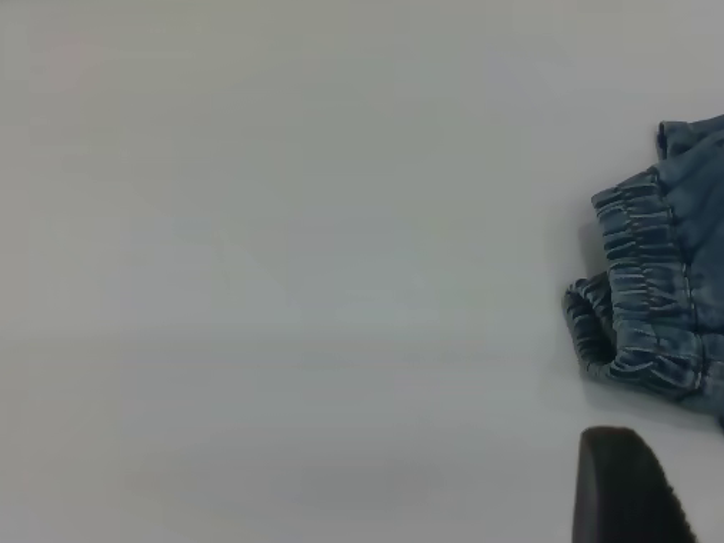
more remote of point <22, 139> and the waistband near <637, 293>:
Point <22, 139>.
further back: point <617, 180> or point <347, 353>:
Point <617, 180>.
point <719, 536> depth (from camera):
16.9 inches.
point <514, 467> z-depth:
17.9 inches.
point <94, 342> z-depth:
19.5 inches.
point <719, 536>–the waistband near <637, 293> distance:
5.2 inches.
measured depth of point <569, 209>:
22.1 inches.
Distance (point <514, 467>, point <617, 180>):
8.7 inches.
